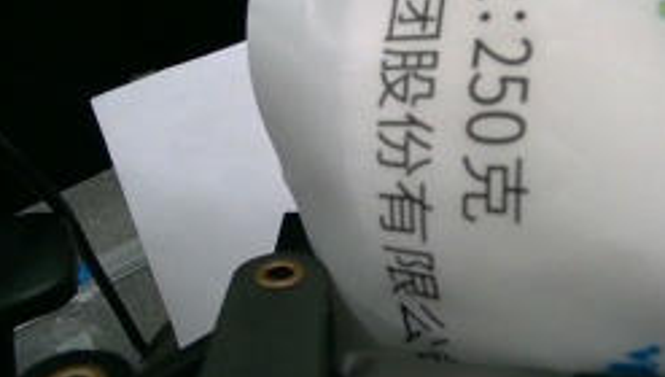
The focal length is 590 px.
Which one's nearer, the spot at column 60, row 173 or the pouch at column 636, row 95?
pouch at column 636, row 95
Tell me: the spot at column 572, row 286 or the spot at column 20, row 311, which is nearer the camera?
spot at column 572, row 286
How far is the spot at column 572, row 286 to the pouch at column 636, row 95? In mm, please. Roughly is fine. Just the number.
21
